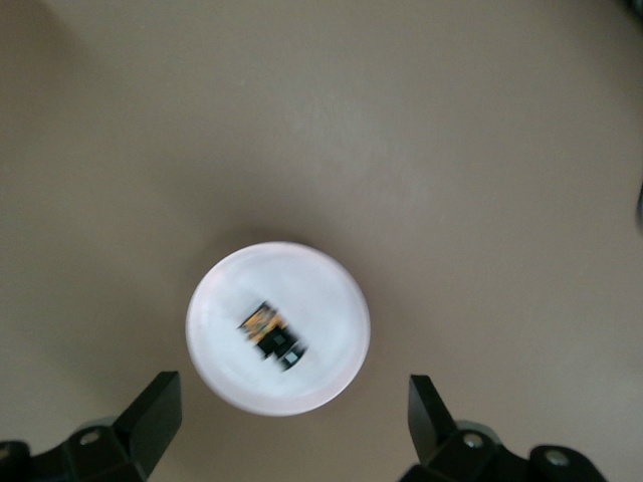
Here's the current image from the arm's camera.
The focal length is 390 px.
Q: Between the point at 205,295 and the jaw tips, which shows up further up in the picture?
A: In the picture, the point at 205,295 appears further up.
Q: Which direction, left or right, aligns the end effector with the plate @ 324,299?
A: Should be right.
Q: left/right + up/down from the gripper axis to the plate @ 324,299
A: Shift 0.5 in to the right and 1.1 in down.
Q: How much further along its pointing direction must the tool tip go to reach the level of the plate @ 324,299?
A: 9.5 in ahead.
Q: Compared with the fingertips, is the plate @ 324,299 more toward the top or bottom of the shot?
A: The plate @ 324,299 is nearer the top of the shot than the fingertips.
